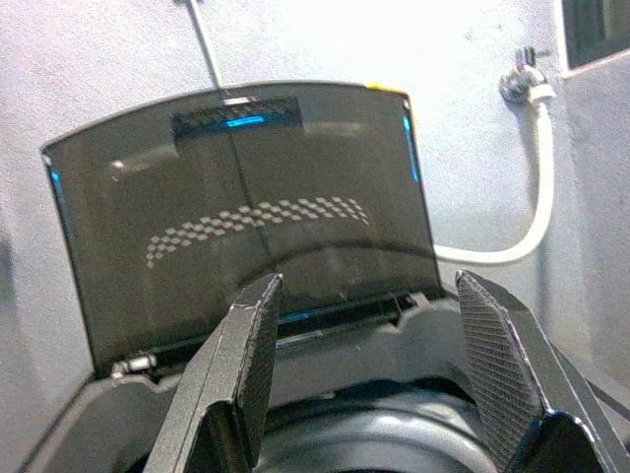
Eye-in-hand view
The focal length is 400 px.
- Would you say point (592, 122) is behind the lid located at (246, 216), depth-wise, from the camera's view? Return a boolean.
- True
